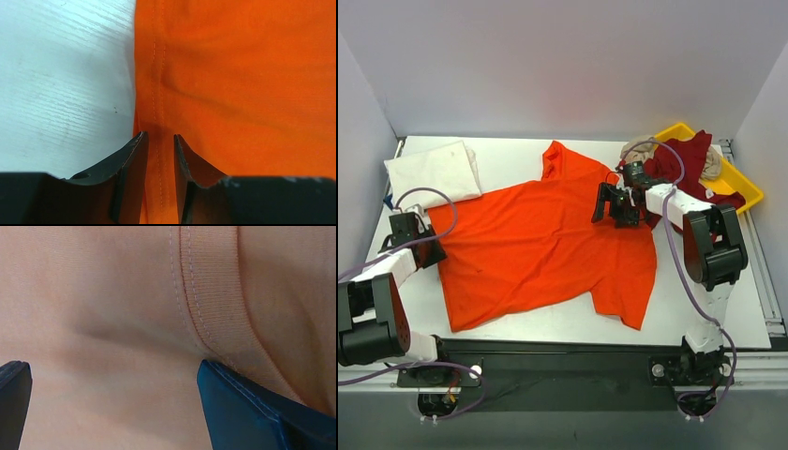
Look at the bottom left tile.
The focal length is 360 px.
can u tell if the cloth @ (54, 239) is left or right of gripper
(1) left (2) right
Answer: 1
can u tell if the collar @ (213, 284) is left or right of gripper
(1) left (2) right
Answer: 2
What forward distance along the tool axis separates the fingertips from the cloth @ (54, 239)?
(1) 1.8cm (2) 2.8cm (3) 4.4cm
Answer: 3
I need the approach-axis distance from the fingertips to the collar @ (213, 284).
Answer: 1.4cm
